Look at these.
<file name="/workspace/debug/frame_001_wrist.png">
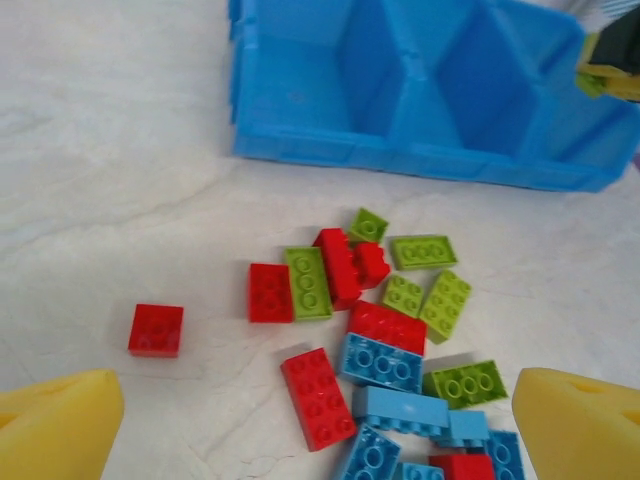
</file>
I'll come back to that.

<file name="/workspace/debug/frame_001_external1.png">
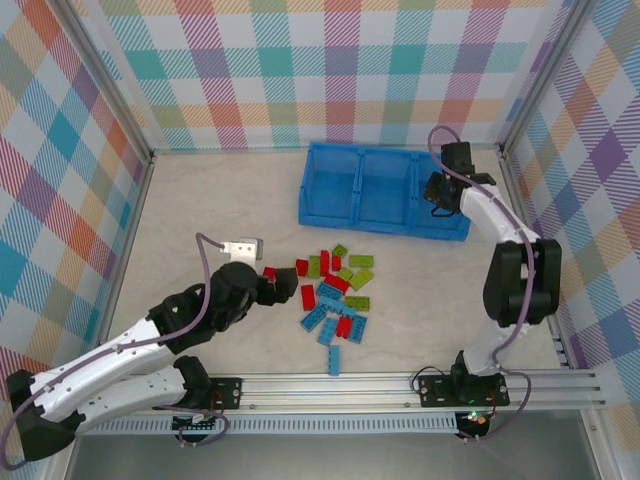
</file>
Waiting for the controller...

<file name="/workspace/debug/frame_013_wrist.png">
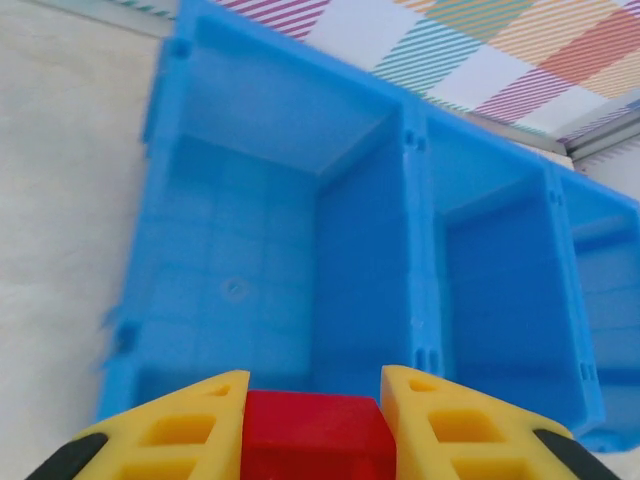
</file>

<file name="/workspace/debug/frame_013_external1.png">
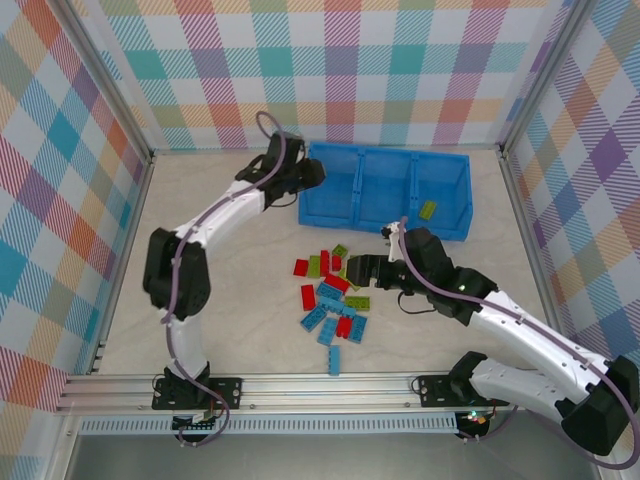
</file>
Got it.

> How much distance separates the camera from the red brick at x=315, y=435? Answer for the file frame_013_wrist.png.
0.072 m
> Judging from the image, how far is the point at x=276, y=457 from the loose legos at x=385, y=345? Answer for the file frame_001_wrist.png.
0.112 m
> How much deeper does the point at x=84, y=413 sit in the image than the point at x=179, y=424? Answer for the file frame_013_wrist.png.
0.148 m
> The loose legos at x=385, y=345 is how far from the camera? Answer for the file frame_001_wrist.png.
0.304 m
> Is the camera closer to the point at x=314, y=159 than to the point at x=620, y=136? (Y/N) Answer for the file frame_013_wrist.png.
Y
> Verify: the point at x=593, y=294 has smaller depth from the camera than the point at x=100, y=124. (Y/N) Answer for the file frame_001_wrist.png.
N
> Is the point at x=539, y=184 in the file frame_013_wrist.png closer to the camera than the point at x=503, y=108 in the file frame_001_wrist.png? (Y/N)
Y
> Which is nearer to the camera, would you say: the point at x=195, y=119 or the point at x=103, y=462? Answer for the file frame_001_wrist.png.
The point at x=103, y=462
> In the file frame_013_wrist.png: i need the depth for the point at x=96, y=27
0.283 m
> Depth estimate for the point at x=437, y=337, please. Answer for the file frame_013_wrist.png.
0.213 m
